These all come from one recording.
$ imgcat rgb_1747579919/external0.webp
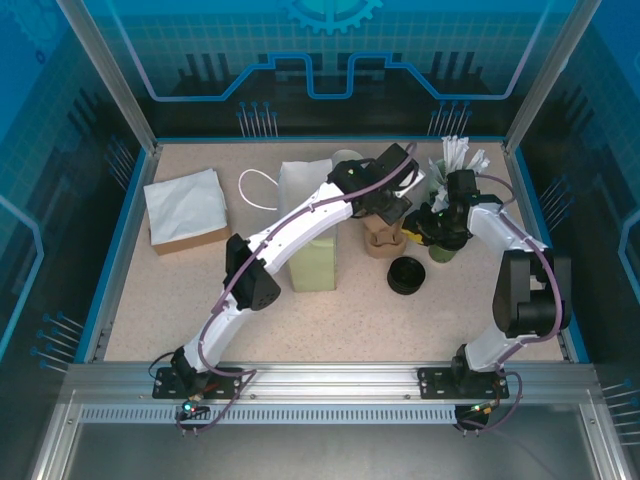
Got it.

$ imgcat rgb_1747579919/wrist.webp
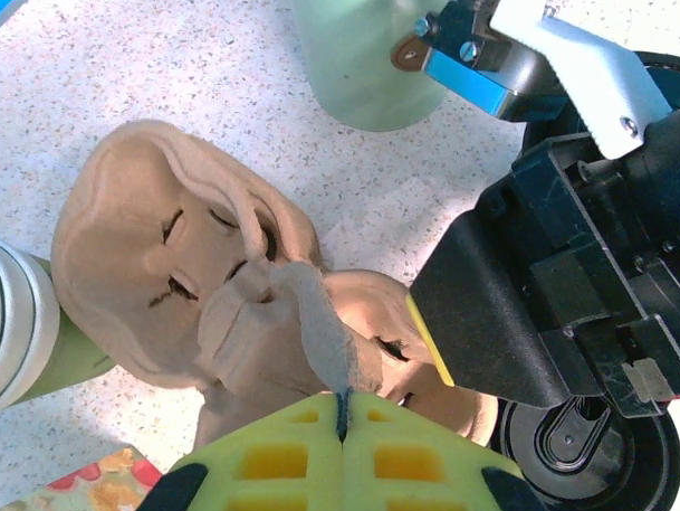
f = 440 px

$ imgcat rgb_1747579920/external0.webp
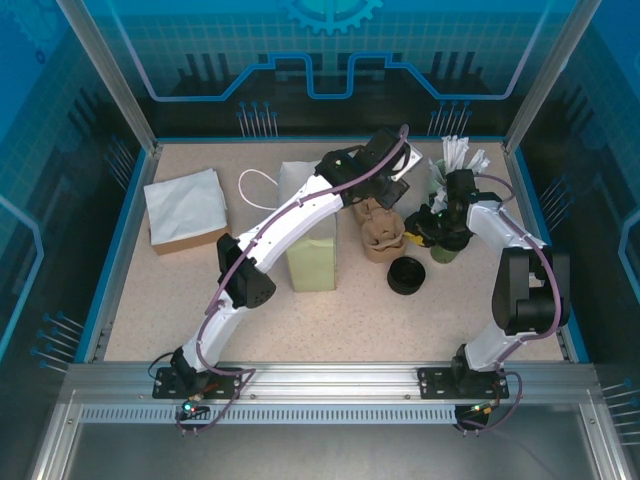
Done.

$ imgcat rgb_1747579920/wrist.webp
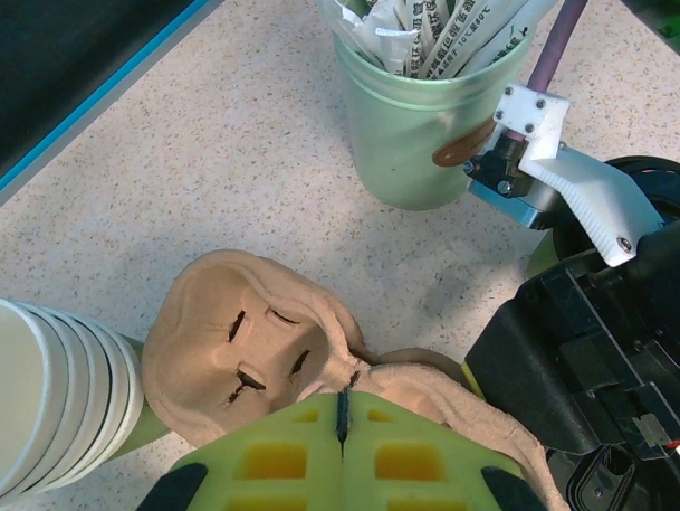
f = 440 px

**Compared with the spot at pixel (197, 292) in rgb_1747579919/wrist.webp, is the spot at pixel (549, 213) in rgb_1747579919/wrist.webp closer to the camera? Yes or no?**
Yes

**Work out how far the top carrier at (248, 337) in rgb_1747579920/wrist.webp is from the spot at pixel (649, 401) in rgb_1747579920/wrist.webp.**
Around 8.3 in

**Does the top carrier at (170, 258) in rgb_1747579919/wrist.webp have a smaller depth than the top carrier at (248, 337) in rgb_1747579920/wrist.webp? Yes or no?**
Yes

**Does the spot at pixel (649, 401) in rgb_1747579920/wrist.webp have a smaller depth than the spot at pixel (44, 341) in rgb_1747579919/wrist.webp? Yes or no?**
Yes

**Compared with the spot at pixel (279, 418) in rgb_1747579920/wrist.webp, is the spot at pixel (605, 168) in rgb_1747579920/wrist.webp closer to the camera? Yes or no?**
No

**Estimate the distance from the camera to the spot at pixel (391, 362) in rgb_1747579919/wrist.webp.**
Around 8.8 in

